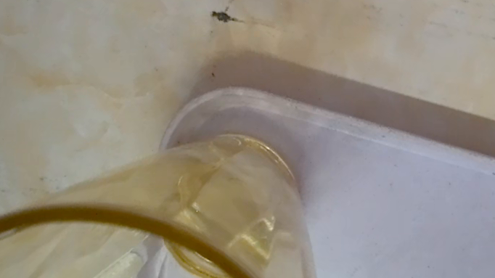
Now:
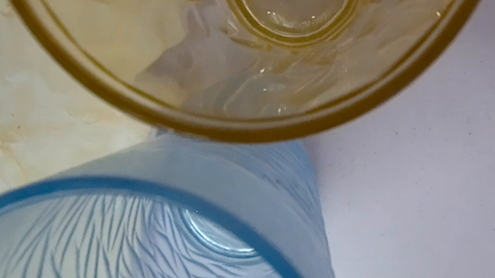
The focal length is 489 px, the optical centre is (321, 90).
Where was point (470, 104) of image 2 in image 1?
out of view
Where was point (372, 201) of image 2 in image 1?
out of view
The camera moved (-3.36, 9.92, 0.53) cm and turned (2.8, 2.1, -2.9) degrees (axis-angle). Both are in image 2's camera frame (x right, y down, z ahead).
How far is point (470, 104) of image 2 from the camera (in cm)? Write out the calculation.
Same point in image 1: out of view, so can't triangulate
Estimated depth ≈ 21.4 cm
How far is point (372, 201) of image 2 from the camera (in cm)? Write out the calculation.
Same point in image 1: out of view, so can't triangulate
Estimated depth ≈ 21.9 cm
